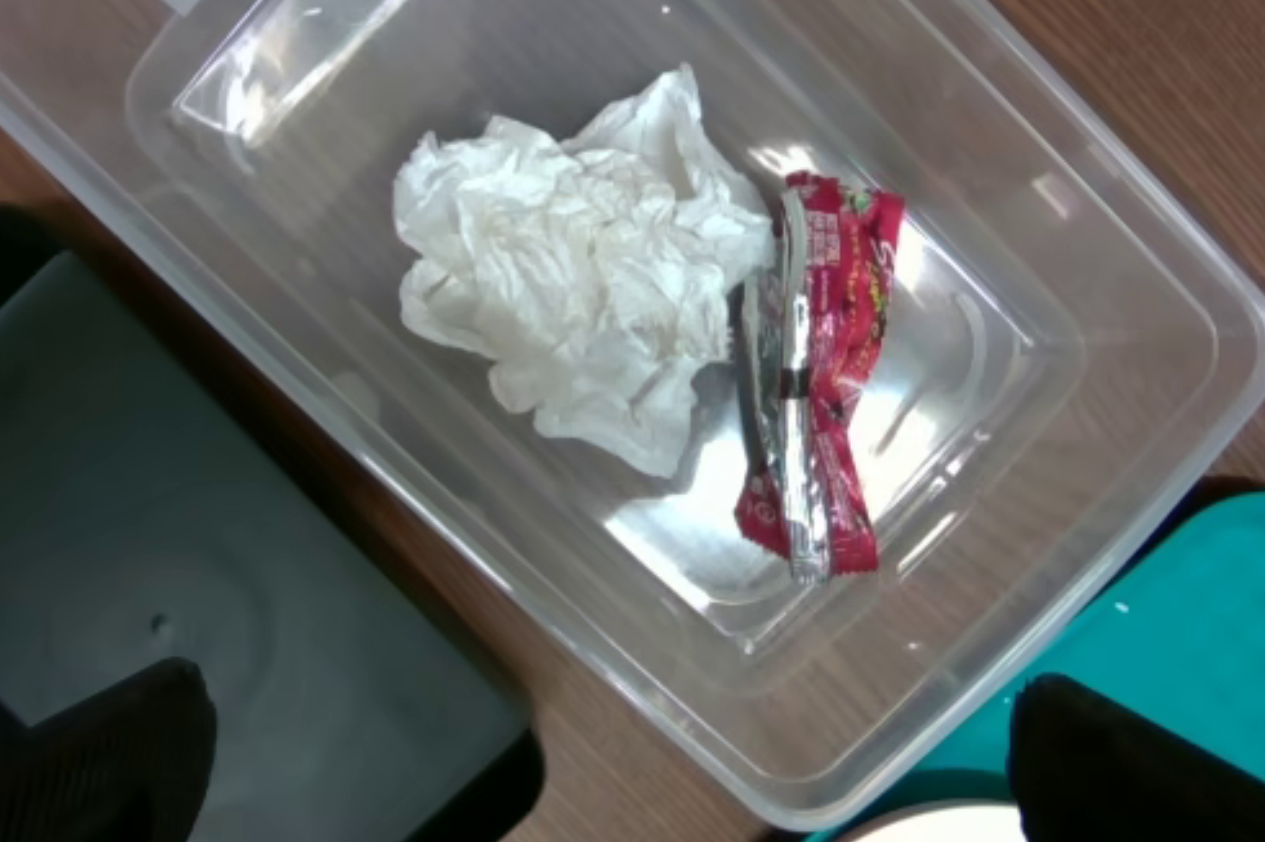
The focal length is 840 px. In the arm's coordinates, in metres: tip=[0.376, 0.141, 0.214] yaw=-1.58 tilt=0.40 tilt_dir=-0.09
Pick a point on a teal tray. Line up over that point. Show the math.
Teal tray: pixel (1258, 639)
Spot straight below the gripper: (594, 467)
Gap right in the picture: about 0.261 m
Gap up in the picture: about -0.066 m
Picture right, in the arm's axes = (cos(yaw), sin(yaw)) = (cos(-1.58), sin(-1.58)) = (-0.009, -1.000)
Picture up, in the arm's axes = (-sin(yaw), cos(yaw)) = (1.000, -0.009)
Move = gap right * picture right + gap up * picture up = 0.261 * (-0.009, -1.000) + (-0.066) * (1.000, -0.009) = (-0.068, -0.260) m
Goal = tip + move = (0.376, 0.141) + (-0.068, -0.260) = (0.308, -0.119) m
Distance to move = sqrt((-0.068)^2 + (-0.260)^2) = 0.269 m
Lined up to begin with (within 0.02 m)? 0.269 >= 0.02, so no
